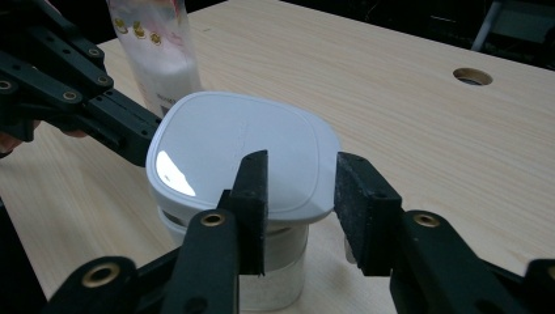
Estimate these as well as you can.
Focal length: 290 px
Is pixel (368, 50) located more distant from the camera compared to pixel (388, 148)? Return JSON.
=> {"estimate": true}
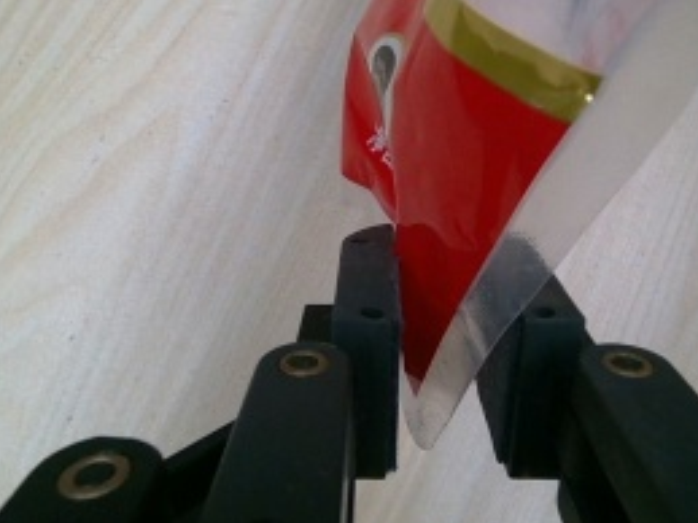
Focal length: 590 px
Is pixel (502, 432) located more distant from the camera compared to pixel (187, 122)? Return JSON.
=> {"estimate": false}
